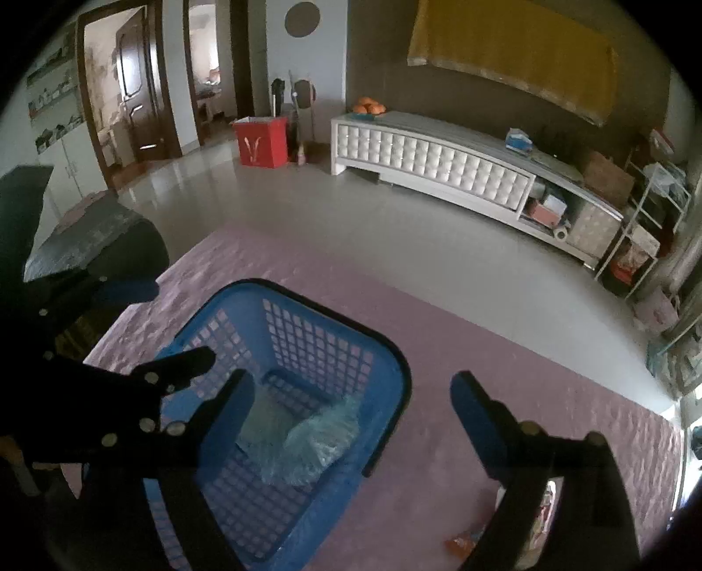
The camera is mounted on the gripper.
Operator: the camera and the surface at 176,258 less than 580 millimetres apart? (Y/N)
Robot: N
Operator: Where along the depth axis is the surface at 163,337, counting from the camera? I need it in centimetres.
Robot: 31.9 centimetres, roughly.
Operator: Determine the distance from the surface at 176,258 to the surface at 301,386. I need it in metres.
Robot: Straight line: 1.158 metres.
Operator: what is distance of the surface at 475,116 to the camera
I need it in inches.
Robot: About 45.2 inches.
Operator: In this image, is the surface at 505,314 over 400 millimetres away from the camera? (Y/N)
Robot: Y
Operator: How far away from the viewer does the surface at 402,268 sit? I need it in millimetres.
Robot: Around 1056 millimetres.
